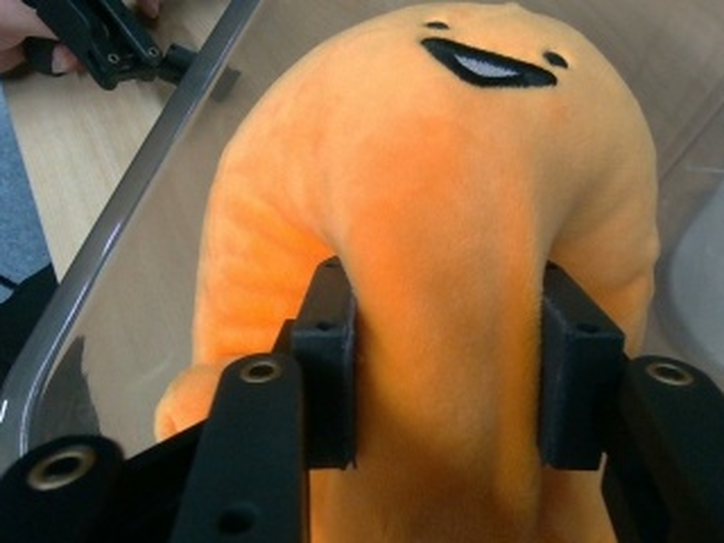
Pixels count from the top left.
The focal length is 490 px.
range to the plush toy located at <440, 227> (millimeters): 78
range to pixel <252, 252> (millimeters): 105
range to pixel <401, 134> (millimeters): 79
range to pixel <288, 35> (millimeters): 315
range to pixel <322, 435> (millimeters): 79
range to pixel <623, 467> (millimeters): 67
